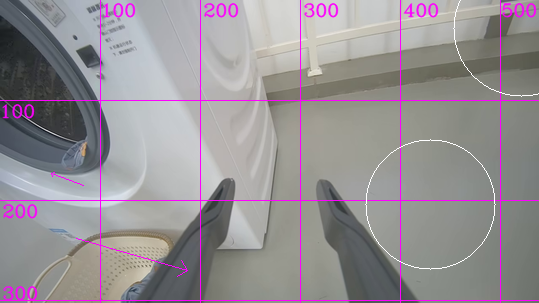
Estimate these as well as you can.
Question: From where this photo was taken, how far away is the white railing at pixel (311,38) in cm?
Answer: 94.8 centimetres

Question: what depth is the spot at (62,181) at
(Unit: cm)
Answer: 40.6 centimetres

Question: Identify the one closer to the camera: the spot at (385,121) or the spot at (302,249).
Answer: the spot at (302,249)

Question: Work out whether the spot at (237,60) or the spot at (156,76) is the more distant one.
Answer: the spot at (237,60)

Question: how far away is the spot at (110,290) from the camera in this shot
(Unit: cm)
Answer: 49.1 centimetres

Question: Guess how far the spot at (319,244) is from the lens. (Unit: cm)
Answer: 46.5 centimetres

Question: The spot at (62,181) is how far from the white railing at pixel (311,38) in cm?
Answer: 99.1 centimetres

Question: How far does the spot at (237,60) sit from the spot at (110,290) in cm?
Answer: 61.8 centimetres

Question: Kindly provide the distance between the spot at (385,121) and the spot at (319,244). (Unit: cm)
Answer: 51.2 centimetres

